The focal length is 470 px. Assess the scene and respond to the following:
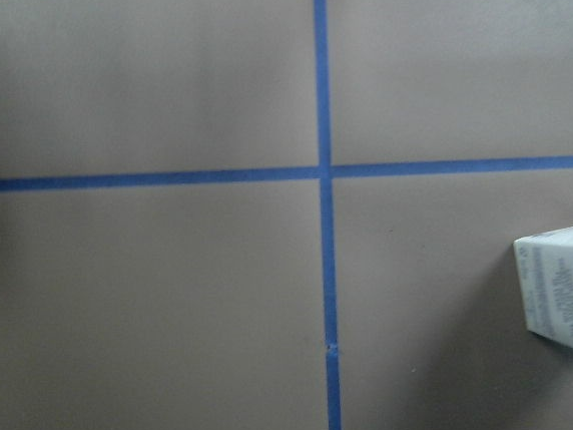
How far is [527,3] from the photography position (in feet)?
1.175

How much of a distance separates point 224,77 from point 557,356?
0.334 meters

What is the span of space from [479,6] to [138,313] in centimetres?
35.0

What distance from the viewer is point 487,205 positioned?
0.360m

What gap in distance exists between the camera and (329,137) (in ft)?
1.168

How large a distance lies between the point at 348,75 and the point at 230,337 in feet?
0.717

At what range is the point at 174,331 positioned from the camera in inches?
13.94

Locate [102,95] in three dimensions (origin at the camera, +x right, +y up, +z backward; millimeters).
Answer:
(-139, 90, -351)

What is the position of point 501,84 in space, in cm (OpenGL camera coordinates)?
(16.5, 10.0, -35.9)

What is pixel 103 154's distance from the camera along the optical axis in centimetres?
35.2

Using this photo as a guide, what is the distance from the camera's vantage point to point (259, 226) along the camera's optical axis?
355mm

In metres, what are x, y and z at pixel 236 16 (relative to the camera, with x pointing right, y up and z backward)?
(-0.038, 0.151, -0.353)

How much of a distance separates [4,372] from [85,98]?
0.217 metres

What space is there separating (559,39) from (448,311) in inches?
8.89

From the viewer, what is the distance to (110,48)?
351 millimetres

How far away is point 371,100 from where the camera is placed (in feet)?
1.169

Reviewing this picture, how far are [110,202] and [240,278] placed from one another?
0.114 meters

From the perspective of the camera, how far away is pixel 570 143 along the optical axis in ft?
1.183
